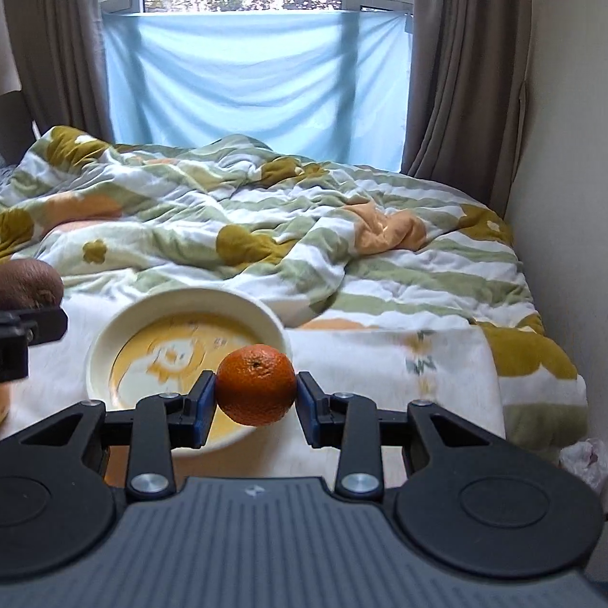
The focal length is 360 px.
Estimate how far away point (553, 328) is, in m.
0.707
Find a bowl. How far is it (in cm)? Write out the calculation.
Pixel: (169, 336)
Edge pixels: (86, 372), (270, 310)
Size in pixels = √((270 − 86)² + (372 − 310)²) = 194 px
Physical size ≈ 18.8 cm
Depth = focal length × physical size / size in pixels = 360 × 18.8 / 194 = 34.9 cm
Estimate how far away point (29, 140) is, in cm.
131.6
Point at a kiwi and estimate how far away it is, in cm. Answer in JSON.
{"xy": [17, 284], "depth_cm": 15.6}
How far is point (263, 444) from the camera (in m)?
0.285
